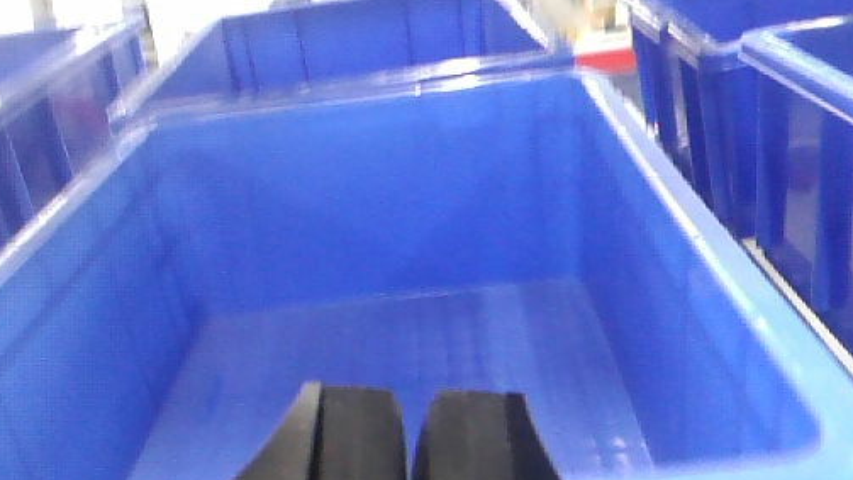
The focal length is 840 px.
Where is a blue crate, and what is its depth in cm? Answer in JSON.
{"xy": [390, 39], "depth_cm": 106.3}
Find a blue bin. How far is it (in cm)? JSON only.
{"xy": [496, 234], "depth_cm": 60.9}
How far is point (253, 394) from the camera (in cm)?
54.2
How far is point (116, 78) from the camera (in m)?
0.94
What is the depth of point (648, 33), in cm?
81.6
